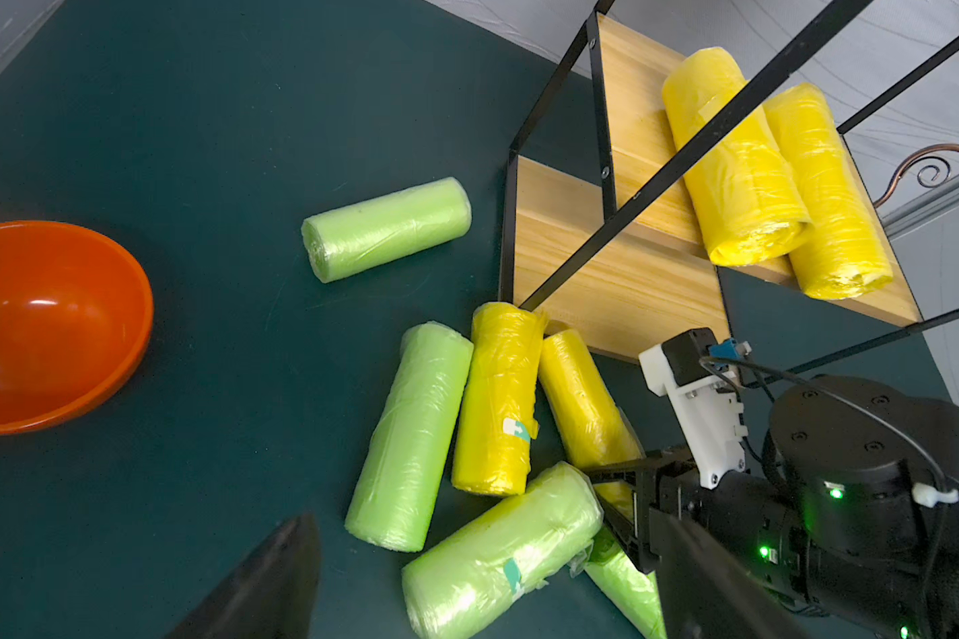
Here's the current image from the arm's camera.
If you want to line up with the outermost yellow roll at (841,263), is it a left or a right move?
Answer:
Pretty sure it's right.
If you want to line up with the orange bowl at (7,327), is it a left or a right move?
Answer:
Pretty sure it's left.
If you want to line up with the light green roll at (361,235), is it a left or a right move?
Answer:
Pretty sure it's left.
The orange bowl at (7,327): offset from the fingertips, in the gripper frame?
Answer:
Move the gripper 0.276 m to the left, 0.046 m down and 0.159 m forward.
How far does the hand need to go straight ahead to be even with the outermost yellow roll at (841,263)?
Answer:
That'd be 0.184 m.
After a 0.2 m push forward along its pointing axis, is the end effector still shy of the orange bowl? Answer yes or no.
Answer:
no
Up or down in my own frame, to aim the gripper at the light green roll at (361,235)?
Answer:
Shift down.
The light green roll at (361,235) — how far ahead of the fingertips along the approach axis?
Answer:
0.269 m or so.
